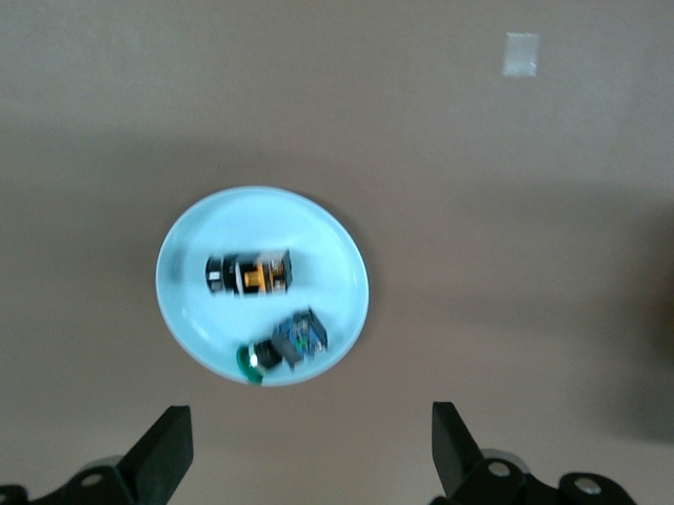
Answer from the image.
How far do I need to slide sideways to line up with the light blue plate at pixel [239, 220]?
Answer:
7.7 centimetres to the left
how much further does the gripper need to advance to be level with the light blue plate
Answer:
about 19.4 centimetres
